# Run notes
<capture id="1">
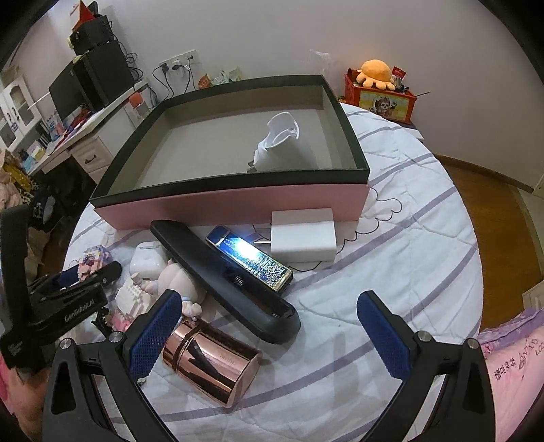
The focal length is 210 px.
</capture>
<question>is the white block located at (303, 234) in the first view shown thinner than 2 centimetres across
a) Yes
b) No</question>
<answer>b</answer>
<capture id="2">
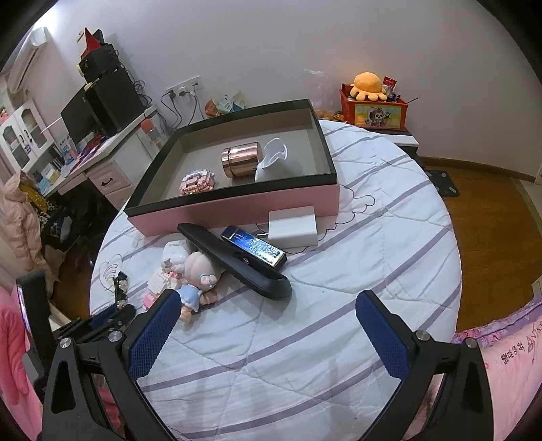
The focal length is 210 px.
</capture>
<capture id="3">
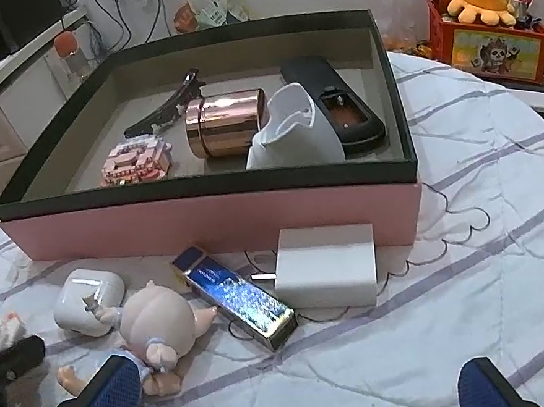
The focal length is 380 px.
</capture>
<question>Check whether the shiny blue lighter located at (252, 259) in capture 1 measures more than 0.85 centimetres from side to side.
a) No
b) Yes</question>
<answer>b</answer>
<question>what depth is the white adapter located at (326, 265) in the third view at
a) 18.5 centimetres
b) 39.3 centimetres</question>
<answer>a</answer>
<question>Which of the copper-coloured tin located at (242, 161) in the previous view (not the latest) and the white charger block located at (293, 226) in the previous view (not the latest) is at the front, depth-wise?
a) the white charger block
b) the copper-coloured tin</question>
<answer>a</answer>
